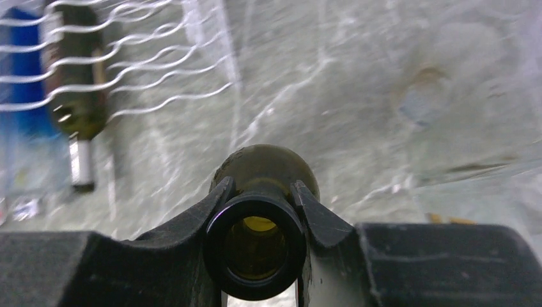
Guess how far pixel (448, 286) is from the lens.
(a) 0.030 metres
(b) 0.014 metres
(a)
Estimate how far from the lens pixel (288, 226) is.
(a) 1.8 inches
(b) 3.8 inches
(b)
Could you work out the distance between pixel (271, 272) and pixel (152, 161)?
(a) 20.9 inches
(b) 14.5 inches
(b)
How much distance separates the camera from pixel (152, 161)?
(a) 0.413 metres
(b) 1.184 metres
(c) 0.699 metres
(a)
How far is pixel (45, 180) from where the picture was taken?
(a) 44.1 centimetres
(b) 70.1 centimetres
(a)
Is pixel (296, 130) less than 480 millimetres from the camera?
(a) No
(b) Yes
(b)
